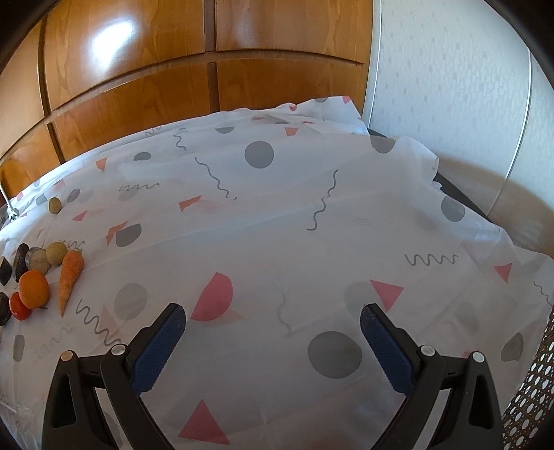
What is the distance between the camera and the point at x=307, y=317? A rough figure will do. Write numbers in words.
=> one hundred twenty-two millimetres
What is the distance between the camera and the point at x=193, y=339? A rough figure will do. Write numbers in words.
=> one hundred ten millimetres
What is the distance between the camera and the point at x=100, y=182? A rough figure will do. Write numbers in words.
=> two hundred forty millimetres
